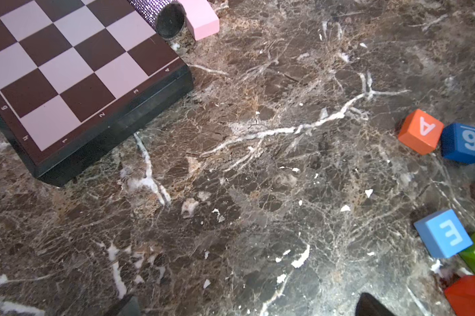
Q: In photo terms, if a rope tied to the blue cube near x=446, y=239 is pulled rightwards, does the blue cube near x=446, y=239 move toward the centre or away from the centre?
A: away from the centre
Q: After a quarter turn clockwise of the image, which of the pink block near x=202, y=19 or the blue cube near x=446, y=239 lies closer to the left edge?
A: the blue cube
Q: If the picture were rotated 90 degrees to the right, would the pink block near x=202, y=19 sit below or above the blue cube near x=446, y=239?
A: above
